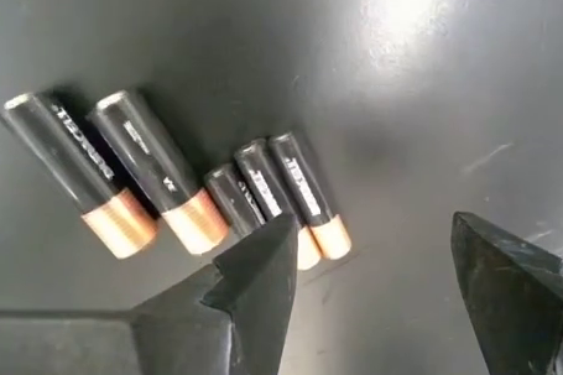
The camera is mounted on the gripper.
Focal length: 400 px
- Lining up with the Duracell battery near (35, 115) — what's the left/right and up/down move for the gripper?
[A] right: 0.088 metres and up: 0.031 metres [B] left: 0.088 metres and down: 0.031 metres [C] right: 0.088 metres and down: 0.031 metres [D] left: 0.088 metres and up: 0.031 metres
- D
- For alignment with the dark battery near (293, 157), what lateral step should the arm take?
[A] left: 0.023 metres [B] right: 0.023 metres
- A
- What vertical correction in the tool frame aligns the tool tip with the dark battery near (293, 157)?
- Up: 0.014 metres
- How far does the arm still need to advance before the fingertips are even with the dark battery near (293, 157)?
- 0.018 metres
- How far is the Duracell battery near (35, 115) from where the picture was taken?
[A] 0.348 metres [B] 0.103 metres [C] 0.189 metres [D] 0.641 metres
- B
